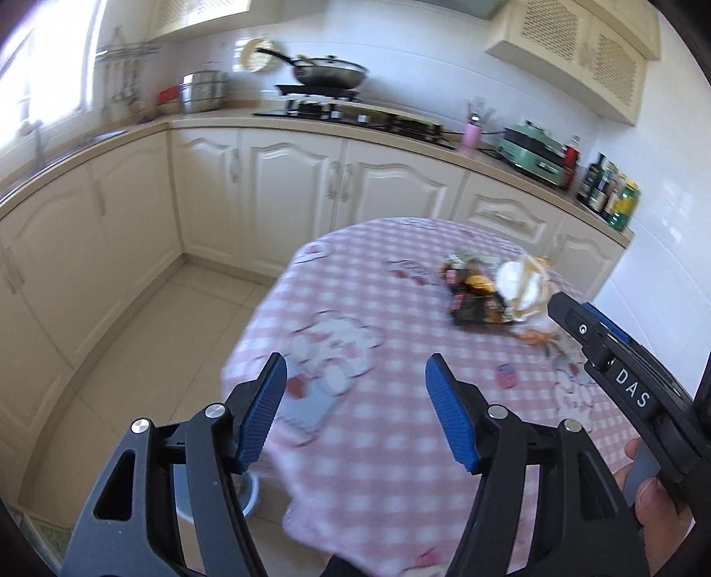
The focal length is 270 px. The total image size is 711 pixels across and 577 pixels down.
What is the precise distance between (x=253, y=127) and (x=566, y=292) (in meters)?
1.02

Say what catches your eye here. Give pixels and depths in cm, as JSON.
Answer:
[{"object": "pink checked table", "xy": [378, 465], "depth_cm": 16.1}, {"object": "dark snack wrapper", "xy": [478, 306], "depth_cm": 29.1}, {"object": "crumpled white tissue", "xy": [522, 284], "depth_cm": 26.3}]

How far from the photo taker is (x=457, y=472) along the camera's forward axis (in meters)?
0.16

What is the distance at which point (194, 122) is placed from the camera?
2.631ft

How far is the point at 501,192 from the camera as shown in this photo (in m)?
0.78

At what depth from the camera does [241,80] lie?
1121mm

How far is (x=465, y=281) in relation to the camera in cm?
32.9

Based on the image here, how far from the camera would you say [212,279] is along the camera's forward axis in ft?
4.12

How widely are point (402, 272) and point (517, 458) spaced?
0.30 m

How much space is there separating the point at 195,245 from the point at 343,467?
1.37 m

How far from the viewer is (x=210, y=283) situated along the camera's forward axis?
1.23m

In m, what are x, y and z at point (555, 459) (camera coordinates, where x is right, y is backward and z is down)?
(0.060, -0.054, 0.051)

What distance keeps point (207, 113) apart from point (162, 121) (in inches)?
8.96

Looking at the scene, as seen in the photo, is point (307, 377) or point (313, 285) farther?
point (313, 285)

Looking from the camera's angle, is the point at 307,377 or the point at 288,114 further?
the point at 288,114

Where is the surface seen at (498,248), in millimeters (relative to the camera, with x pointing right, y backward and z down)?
(261, -449, -74)

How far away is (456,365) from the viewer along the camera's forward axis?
0.24m

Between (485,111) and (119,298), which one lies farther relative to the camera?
(485,111)
